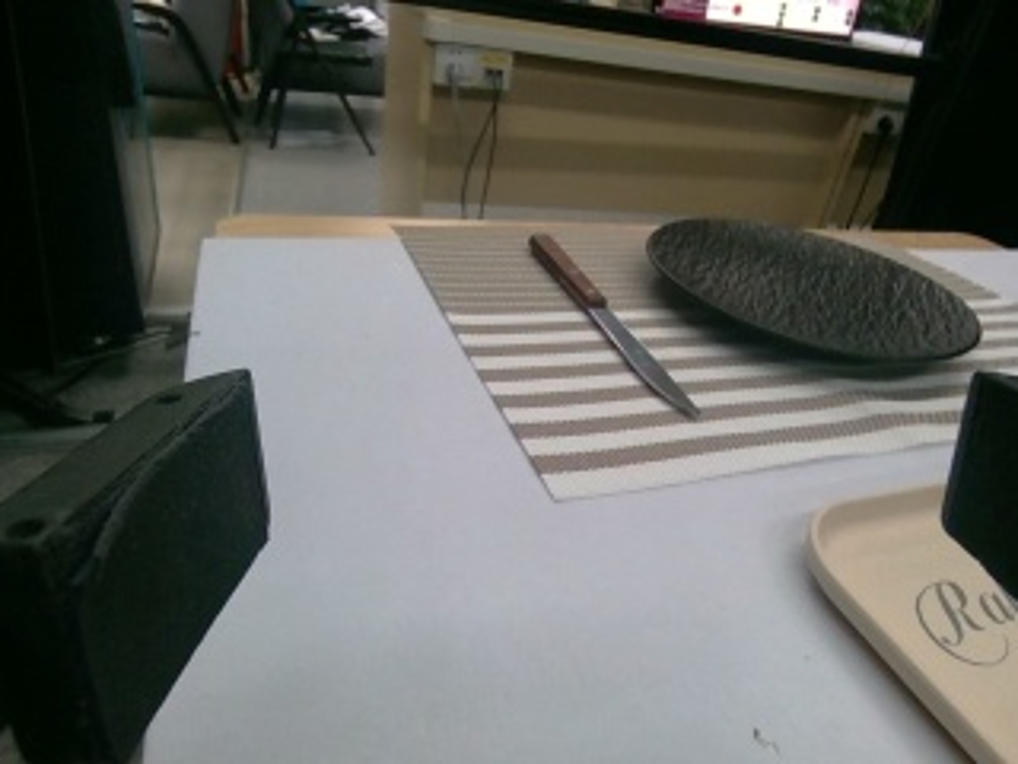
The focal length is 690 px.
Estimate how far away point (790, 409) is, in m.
0.342
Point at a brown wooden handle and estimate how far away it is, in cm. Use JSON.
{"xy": [548, 249], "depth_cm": 45.1}
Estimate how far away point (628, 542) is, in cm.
24.4
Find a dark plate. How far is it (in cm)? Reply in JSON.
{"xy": [828, 294], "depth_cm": 46.2}
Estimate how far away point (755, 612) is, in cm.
22.5
